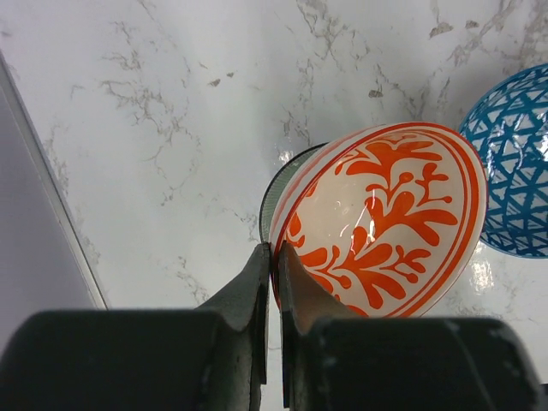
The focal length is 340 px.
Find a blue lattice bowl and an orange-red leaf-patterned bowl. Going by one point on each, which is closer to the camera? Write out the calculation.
Blue lattice bowl: at (505, 126), depth ≈ 23.8 cm
Orange-red leaf-patterned bowl: at (381, 213), depth ≈ 19.4 cm
Comparison: 19.4 < 23.8
Answer: orange-red leaf-patterned bowl
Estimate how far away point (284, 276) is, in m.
0.103
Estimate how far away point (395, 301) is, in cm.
18.8
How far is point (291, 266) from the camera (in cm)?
11.0
